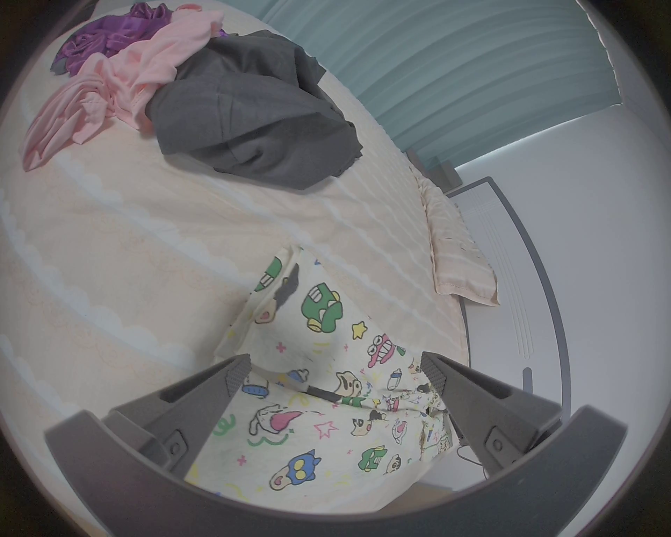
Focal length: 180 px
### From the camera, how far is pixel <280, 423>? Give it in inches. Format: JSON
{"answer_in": 4.7}

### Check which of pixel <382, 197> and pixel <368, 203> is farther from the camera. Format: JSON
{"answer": "pixel <382, 197>"}

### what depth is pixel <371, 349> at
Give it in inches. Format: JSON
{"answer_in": 8.3}

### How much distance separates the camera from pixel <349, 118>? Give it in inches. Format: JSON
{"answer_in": 19.3}

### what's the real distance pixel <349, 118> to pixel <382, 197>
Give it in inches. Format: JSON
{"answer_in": 12.8}

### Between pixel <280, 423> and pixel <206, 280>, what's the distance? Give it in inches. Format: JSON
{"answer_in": 5.2}

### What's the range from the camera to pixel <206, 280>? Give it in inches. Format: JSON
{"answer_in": 4.9}

